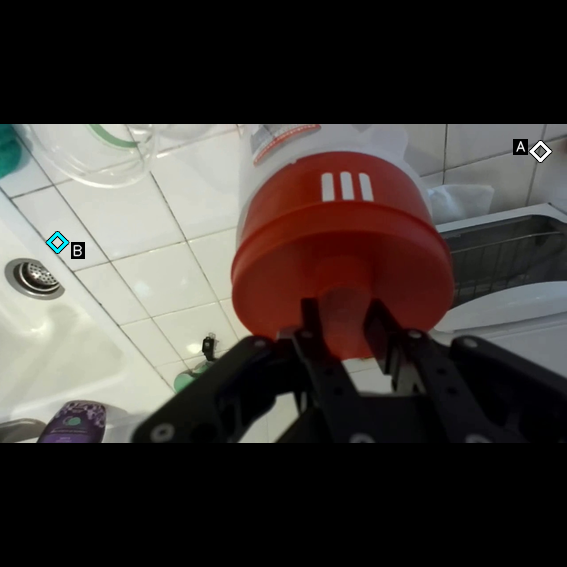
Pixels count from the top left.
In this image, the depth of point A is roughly 39 cm.
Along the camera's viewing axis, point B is 42 cm out.
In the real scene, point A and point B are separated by 61 cm, point to point.
